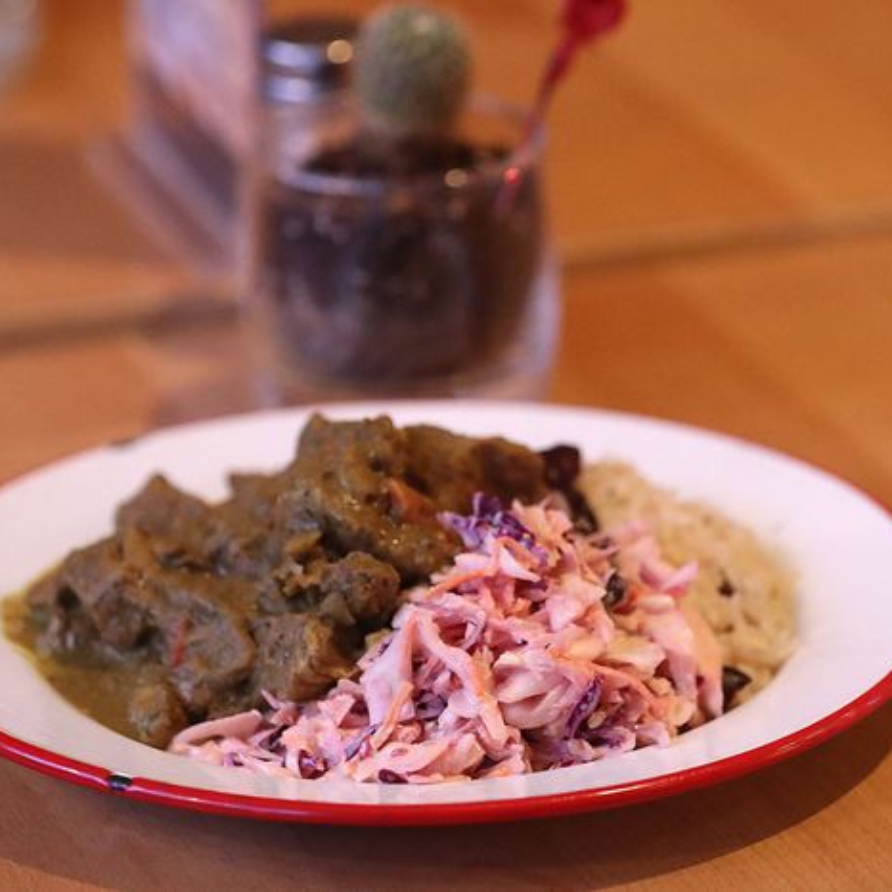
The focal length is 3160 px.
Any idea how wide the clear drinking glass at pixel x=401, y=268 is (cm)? About 8.3 centimeters
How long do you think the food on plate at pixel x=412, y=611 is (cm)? About 18.1 centimeters
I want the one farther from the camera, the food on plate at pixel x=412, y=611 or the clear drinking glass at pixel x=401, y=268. The clear drinking glass
